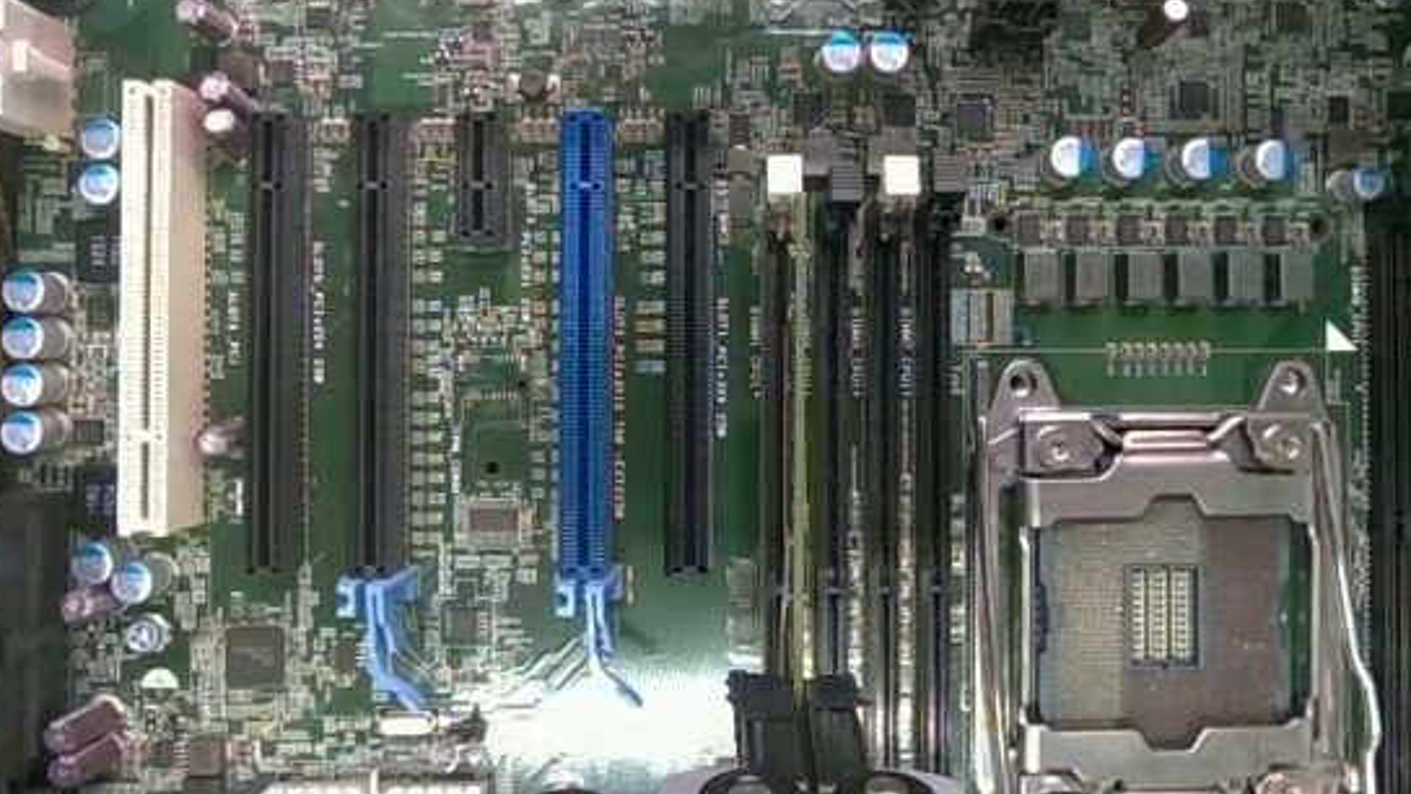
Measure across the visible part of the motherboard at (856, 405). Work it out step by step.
Real span ≈ 27.8 cm
Endpoints: (3, 431), (1369, 390)
Apparent span = √((1369 - 3)² + (431 - 390)²) = 1367 px
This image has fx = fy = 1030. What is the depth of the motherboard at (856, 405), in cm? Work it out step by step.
Distance = focal length · real span / apparent span = 1030 · 27.8 / 1367 = 20.9 cm
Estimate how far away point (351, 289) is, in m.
0.209
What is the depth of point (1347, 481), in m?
0.213
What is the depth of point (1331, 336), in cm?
21.4
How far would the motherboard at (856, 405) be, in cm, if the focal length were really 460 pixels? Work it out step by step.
Distance = focal length · real span / apparent span = 460 · 27.8 / 1367 = 9.4 cm
